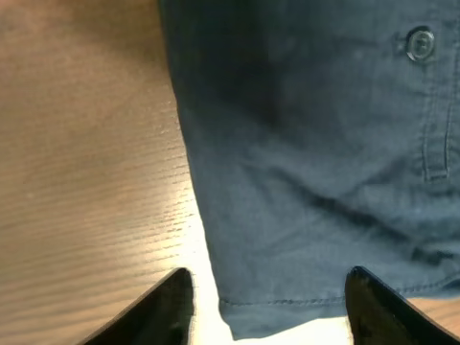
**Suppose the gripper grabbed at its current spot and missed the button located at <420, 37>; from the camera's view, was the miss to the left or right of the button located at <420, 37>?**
left

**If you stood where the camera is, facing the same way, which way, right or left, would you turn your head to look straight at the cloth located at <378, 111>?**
right

